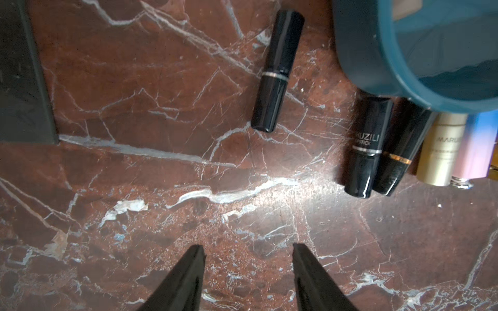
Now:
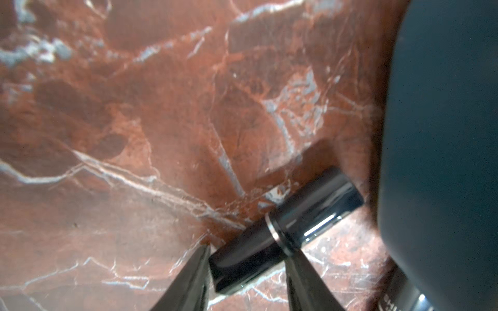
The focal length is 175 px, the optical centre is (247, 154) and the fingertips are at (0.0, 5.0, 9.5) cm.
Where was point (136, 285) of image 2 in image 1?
[170, 115]
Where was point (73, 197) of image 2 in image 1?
[137, 36]
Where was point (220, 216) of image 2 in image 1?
[227, 55]
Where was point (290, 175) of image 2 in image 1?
[273, 20]
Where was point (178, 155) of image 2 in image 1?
[200, 4]
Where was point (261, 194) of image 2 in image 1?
[254, 36]
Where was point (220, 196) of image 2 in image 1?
[227, 38]
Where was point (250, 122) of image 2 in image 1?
out of view
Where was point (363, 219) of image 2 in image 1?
[330, 62]
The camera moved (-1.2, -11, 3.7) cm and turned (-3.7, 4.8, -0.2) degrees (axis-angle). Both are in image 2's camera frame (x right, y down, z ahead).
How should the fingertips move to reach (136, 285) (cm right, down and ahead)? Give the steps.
Same point in image 1: (170, 115)
Lens distortion: small
With the camera's turn undone = (170, 115) rotated by (3.7, -4.8, 0.2) degrees = (150, 101)
Parallax in y = 101 − 285 = -184 px
Pixels from centre = 101 − 154 = -53 px
Depth = (focal length × move down − pixels from centre × move ahead) ÷ parallax = (175 × (-11) − (-53) × 3.7) ÷ (-184) = (-1925 − (-196.1)) ÷ (-184) = -1728.9 ÷ (-184) = 9.4 cm
Right of the camera ≈ -6.0 cm
Down from the camera ≈ 6.6 cm
From the fingertips = (right, down, depth) − fingertips = (-6.0, 6.6, 9.4) − (0.0, 5.0, 9.5) = (-6.0, 1.6, -0.1) cm
Would closing now pinch that exact spot? no
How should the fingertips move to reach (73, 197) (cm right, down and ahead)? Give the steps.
Same point in image 1: (137, 36)
Lens distortion: small
With the camera's turn undone = (137, 36) rotated by (3.7, -4.8, 0.2) degrees = (110, 10)
Parallax in y = 10 − 197 = -187 px
Pixels from centre = 10 − 154 = -144 px
Depth = (focal length × move down − pixels from centre × move ahead) ÷ parallax = (175 × (-11) − (-144) × 3.7) ÷ (-187) = (-1925 − (-532.8)) ÷ (-187) = -1392.2 ÷ (-187) = 7.4 cm
Right of the camera ≈ -7.5 cm
Down from the camera ≈ 1.7 cm
From the fingertips = (right, down, depth) − fingertips = (-7.5, 1.7, 7.4) − (0.0, 5.0, 9.5) = (-7.5, -3.3, -2.1) cm
Would closing now pinch that exact spot? no
